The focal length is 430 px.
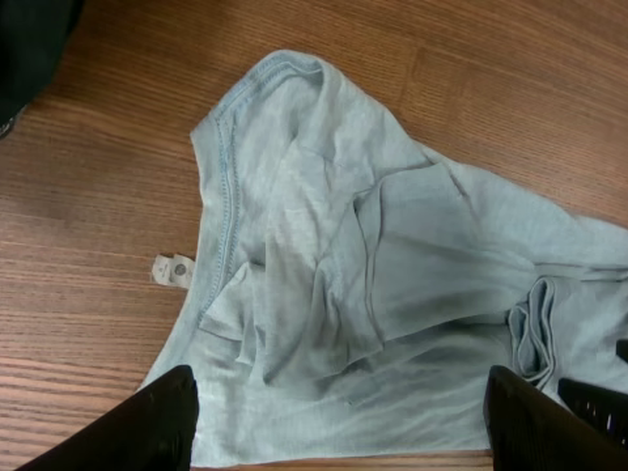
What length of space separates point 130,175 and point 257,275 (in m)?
0.087

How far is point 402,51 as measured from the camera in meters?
0.249

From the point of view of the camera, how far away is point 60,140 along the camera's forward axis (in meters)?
0.218

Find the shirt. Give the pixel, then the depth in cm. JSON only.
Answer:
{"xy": [423, 262], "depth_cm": 28.0}

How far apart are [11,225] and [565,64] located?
13.59 inches

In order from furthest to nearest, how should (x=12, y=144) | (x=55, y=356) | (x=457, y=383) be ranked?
(x=457, y=383)
(x=55, y=356)
(x=12, y=144)

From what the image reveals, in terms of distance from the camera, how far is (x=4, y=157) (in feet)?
0.704

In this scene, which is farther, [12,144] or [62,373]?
[62,373]

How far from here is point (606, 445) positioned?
0.058 m

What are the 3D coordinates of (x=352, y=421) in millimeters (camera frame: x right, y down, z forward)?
(27, 128, 289)

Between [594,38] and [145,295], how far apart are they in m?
0.335

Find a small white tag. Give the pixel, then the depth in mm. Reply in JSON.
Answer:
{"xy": [170, 270], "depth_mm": 243}

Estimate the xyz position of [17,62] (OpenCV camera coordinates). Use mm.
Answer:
(-86, -51, 130)

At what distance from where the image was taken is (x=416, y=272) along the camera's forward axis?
280 millimetres

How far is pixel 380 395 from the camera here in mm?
289

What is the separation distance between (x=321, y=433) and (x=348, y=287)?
0.339 feet

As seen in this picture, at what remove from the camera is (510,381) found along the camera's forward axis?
0.265 ft

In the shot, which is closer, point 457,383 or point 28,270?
point 28,270

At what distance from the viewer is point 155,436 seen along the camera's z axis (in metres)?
0.078
